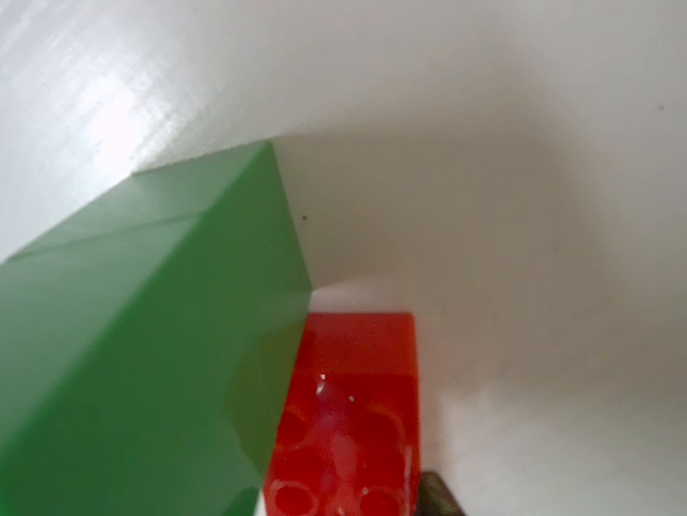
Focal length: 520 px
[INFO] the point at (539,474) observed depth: 13 cm.
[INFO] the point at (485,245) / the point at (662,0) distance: 5 cm.
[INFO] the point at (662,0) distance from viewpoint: 8 cm.
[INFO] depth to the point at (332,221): 10 cm.
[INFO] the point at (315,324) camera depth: 11 cm.
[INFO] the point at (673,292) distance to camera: 11 cm.
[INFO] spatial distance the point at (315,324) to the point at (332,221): 2 cm.
